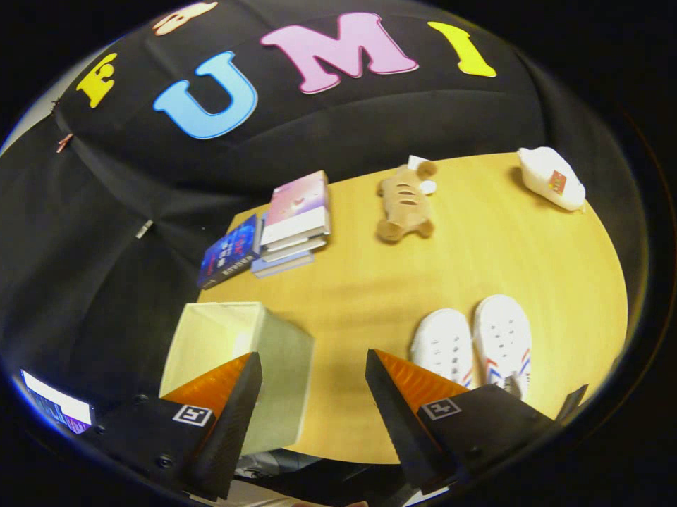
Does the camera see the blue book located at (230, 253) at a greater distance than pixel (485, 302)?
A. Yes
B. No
A. Yes
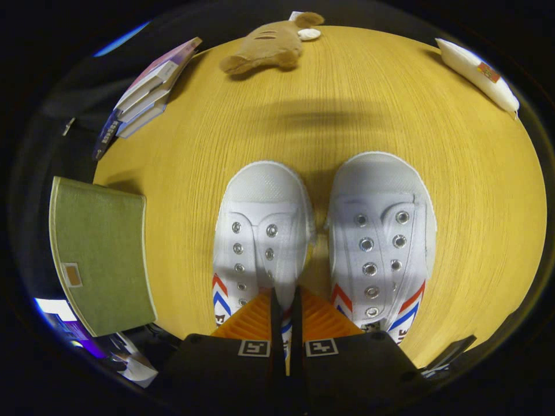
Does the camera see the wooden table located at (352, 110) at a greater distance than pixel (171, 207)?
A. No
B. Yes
A. No
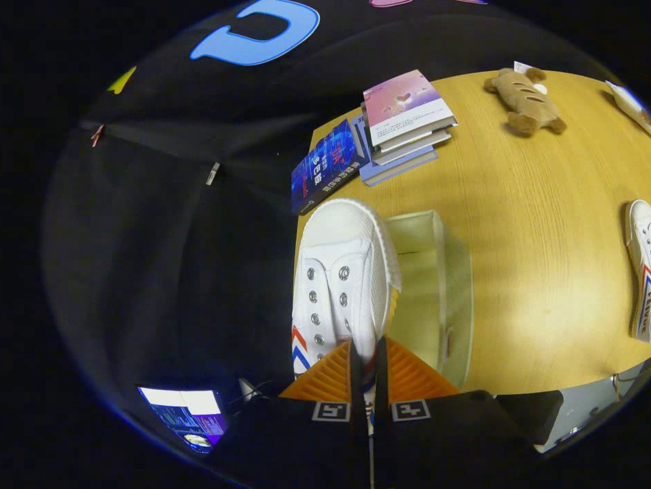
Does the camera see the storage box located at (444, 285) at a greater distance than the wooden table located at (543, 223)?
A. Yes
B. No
B. No
